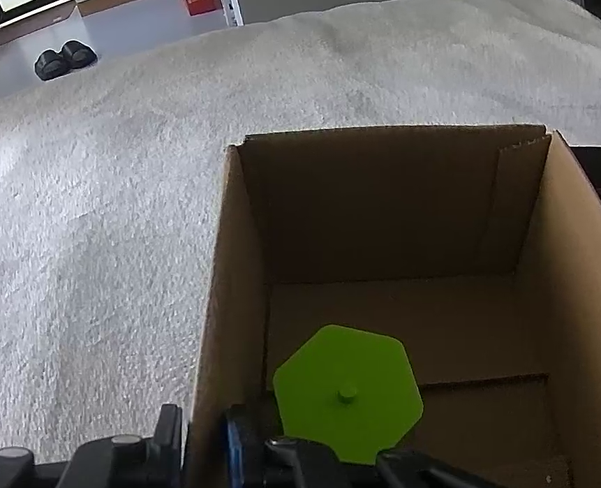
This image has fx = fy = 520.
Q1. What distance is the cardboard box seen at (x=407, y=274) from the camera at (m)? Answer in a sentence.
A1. The cardboard box seen at (x=407, y=274) appears at a camera distance of 0.255 meters.

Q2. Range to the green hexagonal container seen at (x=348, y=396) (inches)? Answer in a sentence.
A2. The estimated depth of the green hexagonal container seen at (x=348, y=396) from the camera is 6.6 inches.

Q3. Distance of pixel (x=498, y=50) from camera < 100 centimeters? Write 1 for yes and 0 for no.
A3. 1

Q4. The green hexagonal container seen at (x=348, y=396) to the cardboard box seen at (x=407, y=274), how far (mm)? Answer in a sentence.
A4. The cardboard box seen at (x=407, y=274) lies at a distance from the green hexagonal container seen at (x=348, y=396) of about 102 millimeters.

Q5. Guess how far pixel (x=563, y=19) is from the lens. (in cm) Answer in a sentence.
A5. Seen from the camera, pixel (x=563, y=19) lies at a depth of 49.4 centimeters.

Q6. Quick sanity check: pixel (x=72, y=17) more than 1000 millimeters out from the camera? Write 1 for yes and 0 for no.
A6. 1

